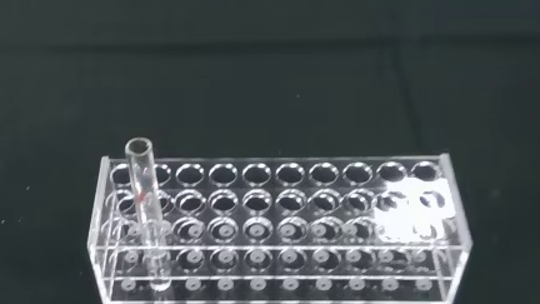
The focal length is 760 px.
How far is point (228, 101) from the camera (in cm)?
69.9
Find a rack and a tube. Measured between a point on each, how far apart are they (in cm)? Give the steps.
Rack: pixel (310, 280), depth ≈ 55.7 cm
Tube: pixel (144, 215), depth ≈ 49.2 cm
Gap in the image plane ≈ 12.7 cm
Depth gap = 55.7 - 49.2 = 6.5 cm
Distance = sqrt(gap in the image plane^2 + depth gap^2) = sqrt(12.7^2 + 6.5^2) = 14.3 cm
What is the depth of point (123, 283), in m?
0.56
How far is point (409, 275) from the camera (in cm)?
53.9
